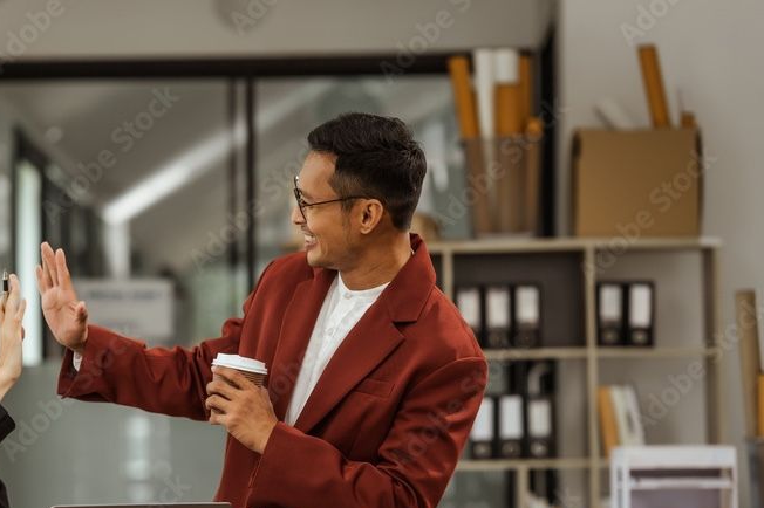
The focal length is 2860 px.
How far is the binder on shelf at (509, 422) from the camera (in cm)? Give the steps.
Opposite edges: (511, 394), (510, 458)
Actual size ≈ 21.9 cm
Size in pixels = sqrt((511 - 510)^2 + (458 - 394)^2) = 64 px
Distance = focal length * actual size / size in pixels = 2860 * 21.9 / 64 = 978.7 cm
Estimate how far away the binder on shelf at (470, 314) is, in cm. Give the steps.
Opposite edges: (477, 286), (477, 340)
Actual size ≈ 18.5 cm
Size in pixels = 340 - 286 = 54 px
Distance = focal length * actual size / size in pixels = 2860 * 18.5 / 54 = 979.8 cm
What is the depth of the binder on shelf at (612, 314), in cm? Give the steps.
Opposite edges: (610, 281), (610, 346)
Actual size ≈ 22.0 cm
Size in pixels = 346 - 281 = 65 px
Distance = focal length * actual size / size in pixels = 2860 * 22.0 / 65 = 968.0 cm
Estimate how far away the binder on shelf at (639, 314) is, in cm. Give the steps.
Opposite edges: (641, 281), (640, 346)
Actual size ≈ 22.1 cm
Size in pixels = sqrt((641 - 640)^2 + (346 - 281)^2) = 65 px
Distance = focal length * actual size / size in pixels = 2860 * 22.1 / 65 = 972.4 cm
